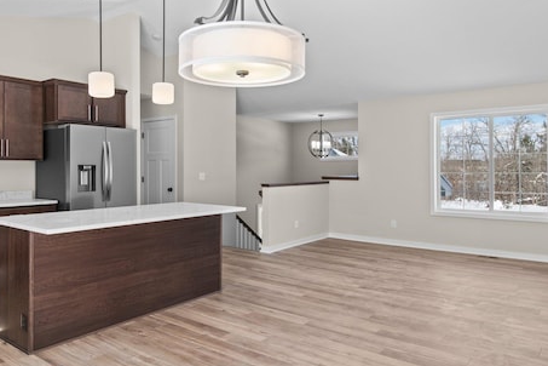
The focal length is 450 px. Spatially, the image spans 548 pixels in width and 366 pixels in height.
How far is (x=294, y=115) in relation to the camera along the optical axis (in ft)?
29.5

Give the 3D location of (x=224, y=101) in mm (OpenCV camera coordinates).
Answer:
(-780, -1270, 7035)

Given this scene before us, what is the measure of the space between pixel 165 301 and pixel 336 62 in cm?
406

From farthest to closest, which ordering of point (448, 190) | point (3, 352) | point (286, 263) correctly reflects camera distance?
point (448, 190)
point (286, 263)
point (3, 352)

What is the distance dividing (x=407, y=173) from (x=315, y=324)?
4.09 metres

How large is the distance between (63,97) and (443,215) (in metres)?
5.31

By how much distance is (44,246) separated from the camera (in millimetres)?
2829

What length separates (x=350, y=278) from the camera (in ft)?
16.5

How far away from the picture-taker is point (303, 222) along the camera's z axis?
23.4ft

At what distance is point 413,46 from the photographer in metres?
5.62

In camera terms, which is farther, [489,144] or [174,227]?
[489,144]

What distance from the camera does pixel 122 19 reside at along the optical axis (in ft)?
17.7

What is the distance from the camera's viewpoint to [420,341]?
10.6 feet

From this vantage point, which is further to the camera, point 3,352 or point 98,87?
point 98,87

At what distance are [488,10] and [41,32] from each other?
4808 millimetres

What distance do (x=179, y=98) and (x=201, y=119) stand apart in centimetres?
45

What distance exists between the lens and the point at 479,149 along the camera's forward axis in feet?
21.6

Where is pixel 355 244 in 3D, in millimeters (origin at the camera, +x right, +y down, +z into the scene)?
(1260, 961, 7231)

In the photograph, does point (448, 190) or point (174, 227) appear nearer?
point (174, 227)

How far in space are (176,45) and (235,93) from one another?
4.42 ft

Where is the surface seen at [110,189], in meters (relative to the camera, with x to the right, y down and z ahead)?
(-1.84, 0.08, 5.00)

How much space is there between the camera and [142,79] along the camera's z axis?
667cm

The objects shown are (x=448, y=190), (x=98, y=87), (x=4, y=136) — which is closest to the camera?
(x=98, y=87)
